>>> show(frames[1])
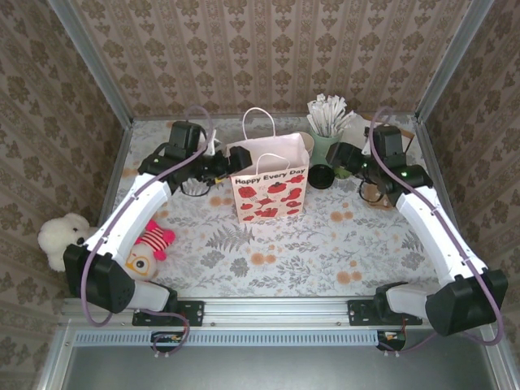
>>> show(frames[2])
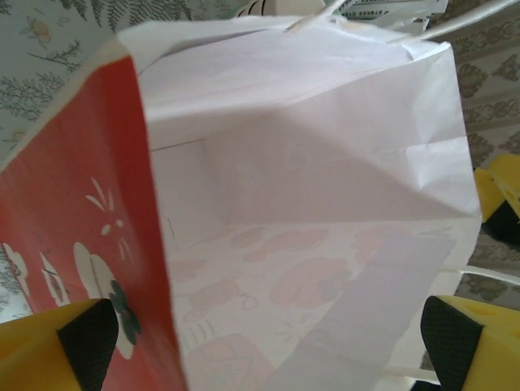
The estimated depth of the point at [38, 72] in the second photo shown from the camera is 0.261 m.
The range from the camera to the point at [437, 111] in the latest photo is 0.203 m.
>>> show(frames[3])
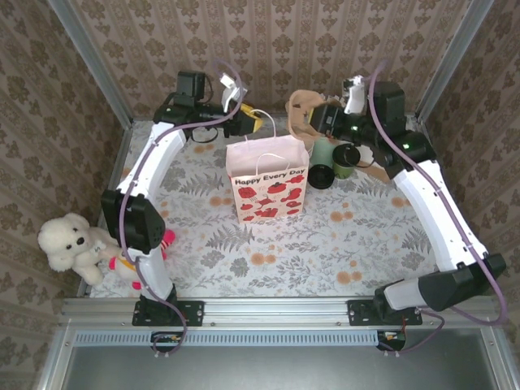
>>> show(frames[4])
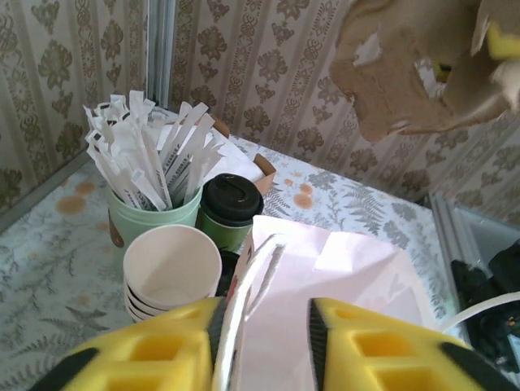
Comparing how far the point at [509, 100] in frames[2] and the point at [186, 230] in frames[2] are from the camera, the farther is the point at [509, 100] in frames[2].
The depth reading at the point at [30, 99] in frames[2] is 0.256 m.
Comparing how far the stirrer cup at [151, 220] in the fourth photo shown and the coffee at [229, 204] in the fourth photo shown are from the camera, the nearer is the stirrer cup.
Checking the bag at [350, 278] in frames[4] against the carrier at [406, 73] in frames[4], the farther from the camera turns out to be the bag.
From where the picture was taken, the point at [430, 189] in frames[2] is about 0.229 m away.
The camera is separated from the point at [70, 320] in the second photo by 0.076 m.
